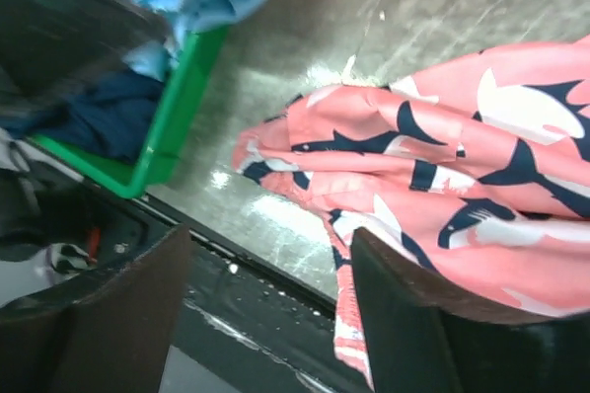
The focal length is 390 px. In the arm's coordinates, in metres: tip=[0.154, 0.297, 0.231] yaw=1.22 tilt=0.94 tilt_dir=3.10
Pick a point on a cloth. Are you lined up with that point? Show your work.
Cloth: at (459, 162)
Going straight down, the gripper lands at: (357, 213)
Offset right in the image ≈ 0.070 m
Offset up in the image ≈ 0.037 m
Image right, in the arm's axes = (cos(yaw), sin(yaw)) = (cos(1.22), sin(1.22)) = (0.344, 0.939)
Image up, in the arm's axes = (-sin(yaw), cos(yaw)) = (-0.939, 0.344)
Move = offset right * image right + offset up * image up = 0.070 * (0.344, 0.939) + 0.037 * (-0.939, 0.344) = (-0.011, 0.078) m
Target = tip + move = (0.154, 0.297) + (-0.011, 0.078) = (0.143, 0.375) m
Length of the move = sqrt((-0.011)^2 + 0.078^2) = 0.079 m
Lined up (within 0.02 m)? 0.079 >= 0.02, so no
